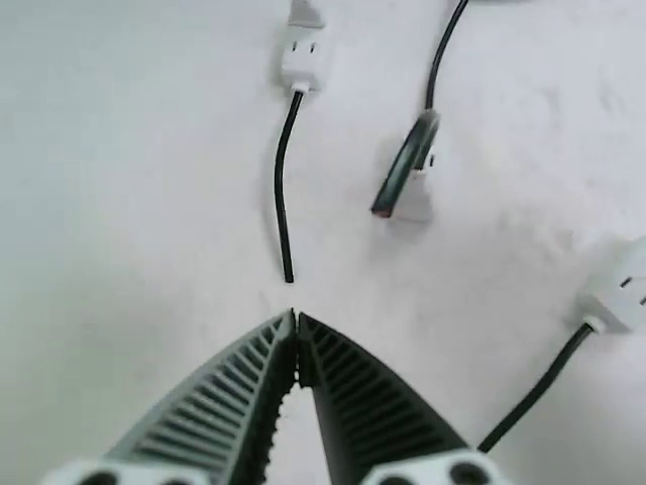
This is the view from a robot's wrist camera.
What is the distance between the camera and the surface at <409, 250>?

Somewhere near 27.1 cm.

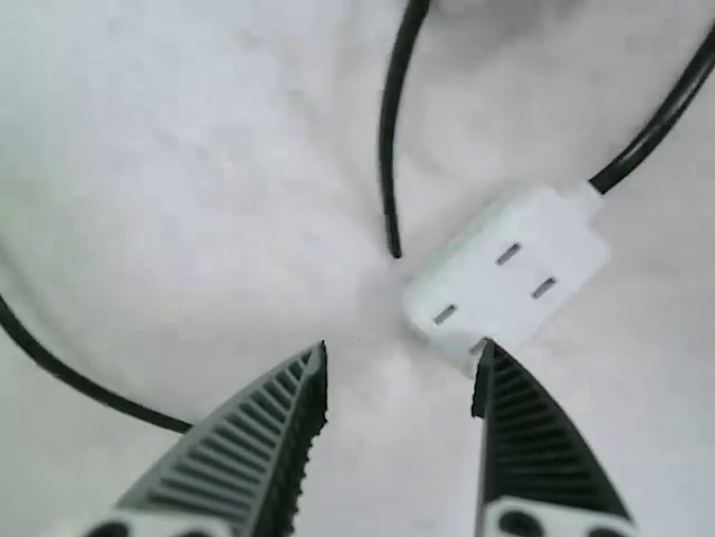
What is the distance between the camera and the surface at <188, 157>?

Somewhere near 13.9 cm.

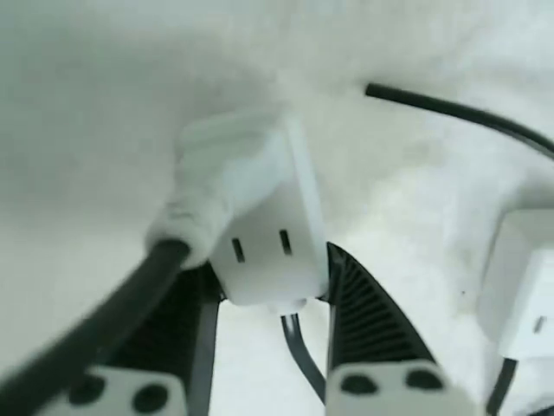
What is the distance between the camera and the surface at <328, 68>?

Somewhere near 10.3 cm.

